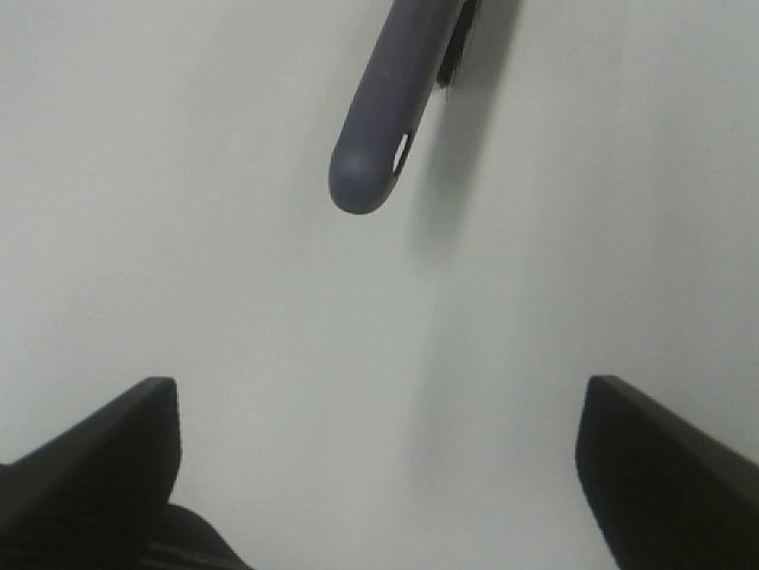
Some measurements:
Would the hand remain short of the brush handle at (386, 112) following a 20 cm forward move along its axis? (yes/no)
no
Need to align with the brush handle at (386, 112): what's my horizontal and vertical correction?
0.5 cm to the right, 4.5 cm up
